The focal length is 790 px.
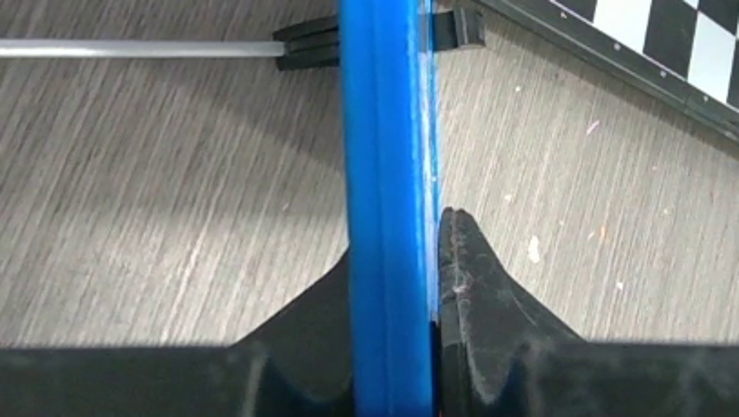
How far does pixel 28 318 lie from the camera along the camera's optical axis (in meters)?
0.216

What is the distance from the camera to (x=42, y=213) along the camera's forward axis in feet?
0.709

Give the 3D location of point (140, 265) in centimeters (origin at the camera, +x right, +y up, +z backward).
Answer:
(-6.5, -1.6, -23.3)

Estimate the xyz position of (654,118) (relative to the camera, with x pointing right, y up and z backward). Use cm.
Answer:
(14.0, 4.4, -37.4)

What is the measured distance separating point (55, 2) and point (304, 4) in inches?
3.03

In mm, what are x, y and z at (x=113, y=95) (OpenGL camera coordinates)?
(-71, 32, -224)

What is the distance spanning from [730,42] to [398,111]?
0.369 meters

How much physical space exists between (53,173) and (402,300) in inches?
7.01

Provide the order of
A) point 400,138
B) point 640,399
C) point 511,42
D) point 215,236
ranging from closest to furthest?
point 640,399 → point 400,138 → point 215,236 → point 511,42

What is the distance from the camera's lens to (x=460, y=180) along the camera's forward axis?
0.990 ft

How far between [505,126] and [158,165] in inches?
5.64

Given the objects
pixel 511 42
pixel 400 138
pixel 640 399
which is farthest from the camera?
pixel 511 42

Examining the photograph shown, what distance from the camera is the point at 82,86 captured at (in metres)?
0.218

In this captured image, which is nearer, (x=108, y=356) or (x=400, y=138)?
(x=108, y=356)

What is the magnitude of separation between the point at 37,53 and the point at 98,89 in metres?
0.019

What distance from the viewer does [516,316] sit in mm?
90

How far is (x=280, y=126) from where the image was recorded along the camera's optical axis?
254mm

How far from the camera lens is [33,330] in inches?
8.56

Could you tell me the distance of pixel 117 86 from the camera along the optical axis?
8.81 inches

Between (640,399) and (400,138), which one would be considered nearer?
(640,399)

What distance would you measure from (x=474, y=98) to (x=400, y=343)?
0.820 feet

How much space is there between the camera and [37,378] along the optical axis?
0.036 metres
